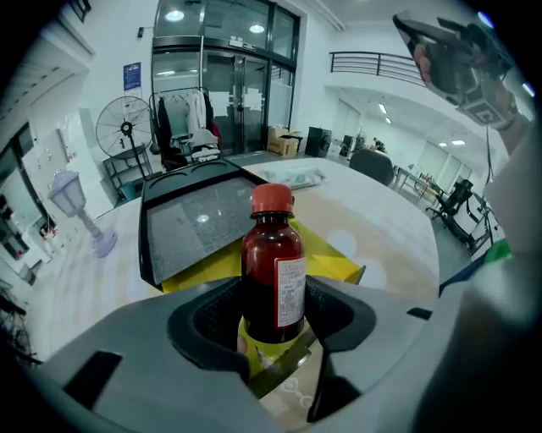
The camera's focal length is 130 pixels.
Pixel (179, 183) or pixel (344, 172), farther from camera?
Pixel (344, 172).
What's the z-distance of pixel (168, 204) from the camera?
~20.2cm.
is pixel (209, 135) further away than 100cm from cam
Yes.
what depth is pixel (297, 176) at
~36.6cm.
